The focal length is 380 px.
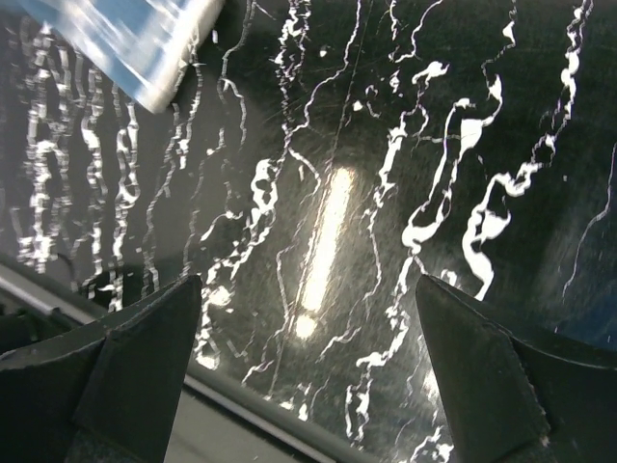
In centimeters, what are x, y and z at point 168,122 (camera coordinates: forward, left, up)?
(34.6, 13.3, 10.4)

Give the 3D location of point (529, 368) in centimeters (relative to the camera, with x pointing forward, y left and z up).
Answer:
(7.3, -4.3, -2.6)

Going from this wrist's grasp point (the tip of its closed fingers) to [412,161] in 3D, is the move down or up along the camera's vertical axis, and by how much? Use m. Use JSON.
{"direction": "up", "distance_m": 0.071}

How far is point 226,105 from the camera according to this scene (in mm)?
318

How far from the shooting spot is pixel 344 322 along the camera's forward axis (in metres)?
0.29

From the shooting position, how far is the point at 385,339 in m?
0.28

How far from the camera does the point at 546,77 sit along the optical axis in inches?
8.78

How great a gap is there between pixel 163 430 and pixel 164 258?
275 millimetres

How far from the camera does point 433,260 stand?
0.26m

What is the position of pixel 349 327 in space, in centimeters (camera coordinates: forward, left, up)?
(29.3, -2.9, -7.1)

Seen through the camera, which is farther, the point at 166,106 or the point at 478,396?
the point at 166,106

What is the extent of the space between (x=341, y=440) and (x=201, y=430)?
0.15m

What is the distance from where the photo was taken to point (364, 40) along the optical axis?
0.27 meters

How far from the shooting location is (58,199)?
1.393 feet

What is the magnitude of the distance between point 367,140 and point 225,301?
188 mm

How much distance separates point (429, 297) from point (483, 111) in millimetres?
159

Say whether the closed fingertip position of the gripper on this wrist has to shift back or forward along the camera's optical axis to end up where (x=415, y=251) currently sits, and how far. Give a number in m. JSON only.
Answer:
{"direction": "forward", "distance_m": 0.117}

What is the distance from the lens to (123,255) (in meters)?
0.39

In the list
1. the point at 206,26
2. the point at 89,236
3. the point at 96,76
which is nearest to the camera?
the point at 206,26

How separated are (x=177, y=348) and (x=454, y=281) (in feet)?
0.64

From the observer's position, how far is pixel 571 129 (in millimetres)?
220

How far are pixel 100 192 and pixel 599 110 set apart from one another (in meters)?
0.43

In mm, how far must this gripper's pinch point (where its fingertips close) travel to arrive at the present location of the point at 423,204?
142

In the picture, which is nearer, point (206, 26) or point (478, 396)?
point (478, 396)

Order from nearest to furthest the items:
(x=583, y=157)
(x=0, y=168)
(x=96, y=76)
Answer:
(x=583, y=157) → (x=96, y=76) → (x=0, y=168)

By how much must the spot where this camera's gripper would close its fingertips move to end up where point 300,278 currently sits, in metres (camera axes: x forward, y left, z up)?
(0.157, 0.008, -0.015)

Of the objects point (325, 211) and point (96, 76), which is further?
point (96, 76)
